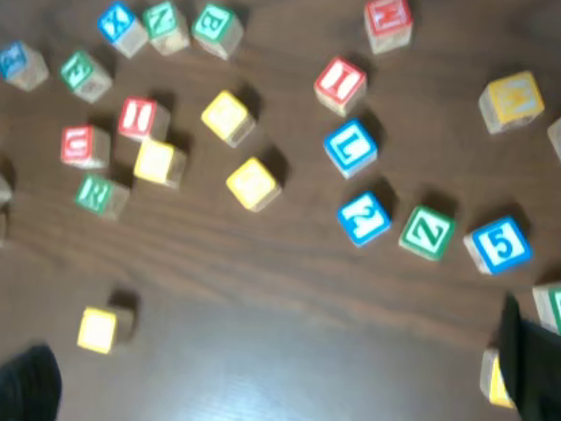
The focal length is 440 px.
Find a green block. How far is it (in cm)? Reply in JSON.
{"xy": [427, 233], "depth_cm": 31.0}
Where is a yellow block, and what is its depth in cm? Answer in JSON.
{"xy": [98, 330], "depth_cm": 36.2}
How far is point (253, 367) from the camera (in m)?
0.357
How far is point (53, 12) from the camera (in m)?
0.451
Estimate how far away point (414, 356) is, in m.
0.330
